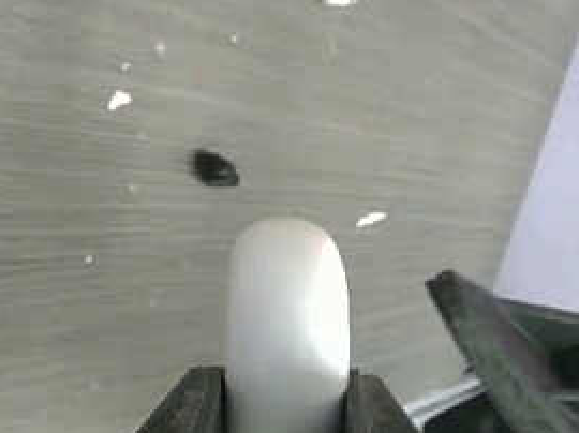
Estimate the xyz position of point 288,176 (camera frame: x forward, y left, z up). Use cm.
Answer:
(43.3, 0.1, 1.9)

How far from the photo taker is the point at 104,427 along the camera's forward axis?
14.65 inches

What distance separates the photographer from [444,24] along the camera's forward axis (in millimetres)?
522

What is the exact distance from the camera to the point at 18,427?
0.328 m

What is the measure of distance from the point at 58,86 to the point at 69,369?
0.118 meters

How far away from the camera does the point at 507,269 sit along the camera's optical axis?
2.626 feet

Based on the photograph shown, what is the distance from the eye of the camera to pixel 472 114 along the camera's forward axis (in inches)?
23.67

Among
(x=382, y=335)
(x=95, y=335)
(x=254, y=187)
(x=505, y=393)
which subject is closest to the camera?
(x=505, y=393)

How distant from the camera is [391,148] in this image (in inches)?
20.29

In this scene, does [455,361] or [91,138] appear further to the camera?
[455,361]

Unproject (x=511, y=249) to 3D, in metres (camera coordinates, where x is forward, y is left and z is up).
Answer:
(0.800, -0.210, -0.032)

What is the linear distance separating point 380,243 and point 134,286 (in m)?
0.224

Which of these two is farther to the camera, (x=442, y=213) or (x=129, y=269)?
(x=442, y=213)

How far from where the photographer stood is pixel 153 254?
1.192ft

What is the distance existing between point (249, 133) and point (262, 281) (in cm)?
26.2

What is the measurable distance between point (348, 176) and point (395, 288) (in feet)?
0.438

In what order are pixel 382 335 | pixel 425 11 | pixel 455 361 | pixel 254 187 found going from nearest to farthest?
pixel 254 187 → pixel 425 11 → pixel 382 335 → pixel 455 361

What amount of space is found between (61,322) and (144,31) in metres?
0.117

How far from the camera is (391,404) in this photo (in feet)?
0.406

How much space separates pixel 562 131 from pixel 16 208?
1.932 feet

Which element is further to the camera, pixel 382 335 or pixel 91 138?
pixel 382 335

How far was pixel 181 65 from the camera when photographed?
13.55 inches

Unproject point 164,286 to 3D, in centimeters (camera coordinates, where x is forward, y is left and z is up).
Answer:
(37.7, 5.6, -3.2)
